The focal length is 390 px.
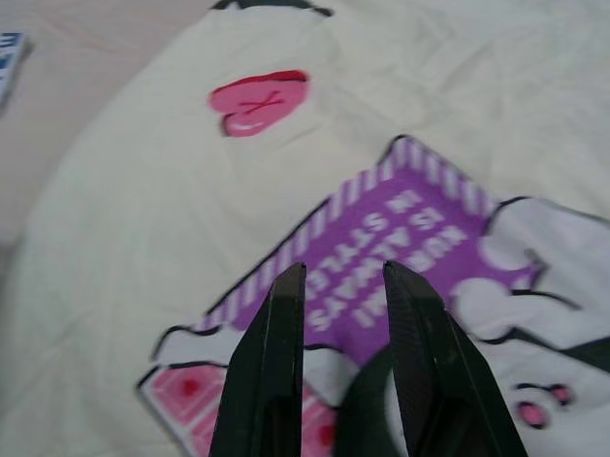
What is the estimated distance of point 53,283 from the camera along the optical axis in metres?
0.22

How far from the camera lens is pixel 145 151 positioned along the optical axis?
0.828 ft

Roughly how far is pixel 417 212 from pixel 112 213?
172mm

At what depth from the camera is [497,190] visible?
0.18 m

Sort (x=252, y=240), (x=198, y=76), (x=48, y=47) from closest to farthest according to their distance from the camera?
(x=252, y=240) → (x=198, y=76) → (x=48, y=47)

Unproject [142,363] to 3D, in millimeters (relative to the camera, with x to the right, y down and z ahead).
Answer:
(-80, 66, 194)

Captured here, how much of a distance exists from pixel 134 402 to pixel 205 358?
0.145 feet

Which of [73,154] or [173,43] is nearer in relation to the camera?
[73,154]

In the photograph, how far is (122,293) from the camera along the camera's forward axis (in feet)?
0.68

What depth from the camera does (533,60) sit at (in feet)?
0.84

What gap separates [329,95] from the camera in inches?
10.06

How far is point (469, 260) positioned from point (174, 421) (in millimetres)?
153

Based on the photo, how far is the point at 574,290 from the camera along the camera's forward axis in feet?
0.50

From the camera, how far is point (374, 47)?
29.3 centimetres

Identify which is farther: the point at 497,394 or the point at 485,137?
the point at 485,137

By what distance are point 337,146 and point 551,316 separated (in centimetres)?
13.1

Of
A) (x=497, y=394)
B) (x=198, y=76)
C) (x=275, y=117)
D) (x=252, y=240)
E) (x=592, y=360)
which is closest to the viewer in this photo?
(x=497, y=394)

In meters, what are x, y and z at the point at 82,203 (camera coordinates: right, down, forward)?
(-0.135, -0.015, 0.241)

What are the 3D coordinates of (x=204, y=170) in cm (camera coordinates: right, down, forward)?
(-5.9, -3.4, 23.1)

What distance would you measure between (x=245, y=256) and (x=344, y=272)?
1.99 inches

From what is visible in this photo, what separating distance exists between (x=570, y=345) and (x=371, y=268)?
79 millimetres

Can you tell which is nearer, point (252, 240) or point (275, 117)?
point (252, 240)

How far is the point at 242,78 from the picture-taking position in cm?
28.7
